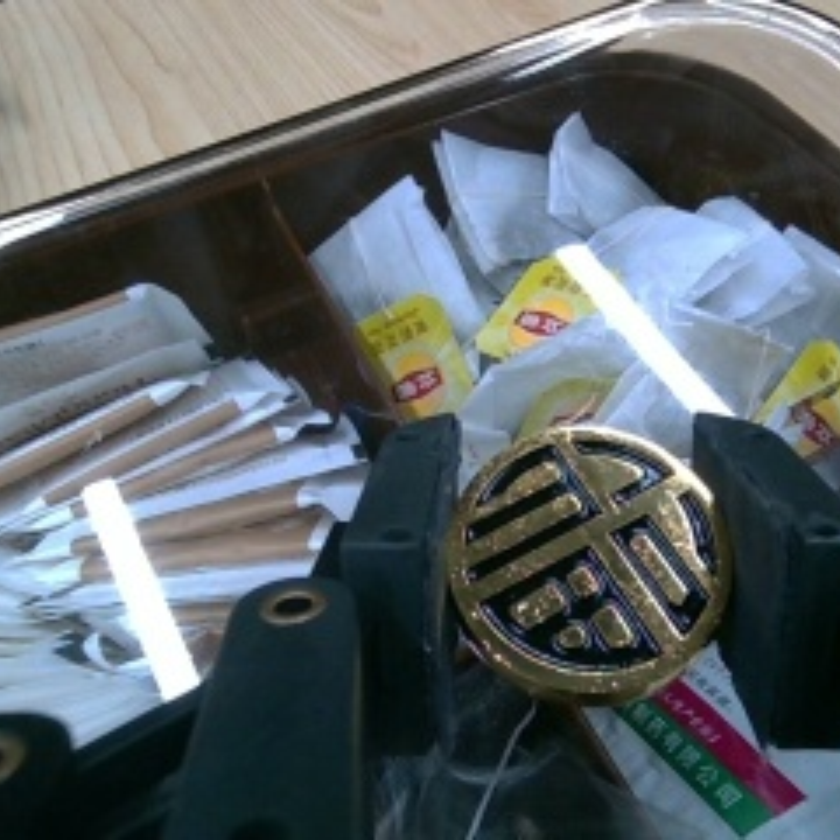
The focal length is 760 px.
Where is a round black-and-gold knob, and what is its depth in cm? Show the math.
Location: (589, 565)
Edges: (589, 428), (589, 701)
Span in pixels = 701 - 428 = 273 px
True span ~ 3.3 cm
Depth = focal length * true span / span in pixels = 760 * 3.3 / 273 = 9.2 cm
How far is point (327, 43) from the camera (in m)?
0.320
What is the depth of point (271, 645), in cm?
6.3
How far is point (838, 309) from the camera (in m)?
0.185
